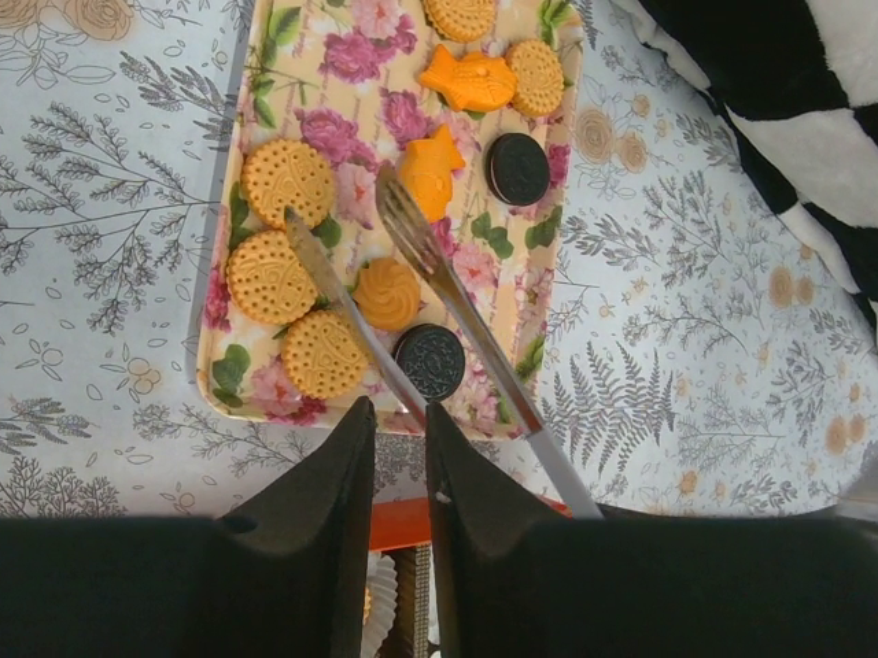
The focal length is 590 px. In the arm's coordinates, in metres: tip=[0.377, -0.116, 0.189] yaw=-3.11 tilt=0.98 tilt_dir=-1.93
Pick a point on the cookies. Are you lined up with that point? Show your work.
Cookies: pixel (288, 178)
Going straight down, the gripper lands at: (236, 371)
Gap right in the image: about 0.022 m
Gap up in the image: about 0.099 m
Image right, in the arm's axes = (cos(yaw), sin(yaw)) = (cos(-3.11), sin(-3.11)) = (-1.000, -0.032)
Image up, in the arm's axes = (-sin(yaw), cos(yaw)) = (0.032, -1.000)
Move = gap right * image right + gap up * image up = 0.022 * (-1.000, -0.032) + 0.099 * (0.032, -1.000) = (-0.019, -0.100) m
New position = tip + move = (0.377, -0.116) + (-0.019, -0.100) = (0.358, -0.216) m
Length of the move = sqrt((-0.019)^2 + (-0.100)^2) = 0.102 m
Lined up (within 0.02 m)? 0.102 >= 0.02, so no
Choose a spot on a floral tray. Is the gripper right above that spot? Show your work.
Floral tray: pixel (361, 55)
Going straight down, the gripper lands at: (236, 371)
Gap right in the image: about 0.067 m
Gap up in the image: about 0.177 m
Image right, in the arm's axes = (cos(yaw), sin(yaw)) = (cos(-3.11), sin(-3.11)) = (-1.000, -0.032)
Image up, in the arm's axes = (-sin(yaw), cos(yaw)) = (0.032, -1.000)
Move = gap right * image right + gap up * image up = 0.067 * (-1.000, -0.032) + 0.177 * (0.032, -1.000) = (-0.061, -0.179) m
New position = tip + move = (0.377, -0.116) + (-0.061, -0.179) = (0.316, -0.295) m
Length of the move = sqrt((-0.061)^2 + (-0.179)^2) = 0.189 m
Lined up (within 0.02 m)? 0.189 >= 0.02, so no
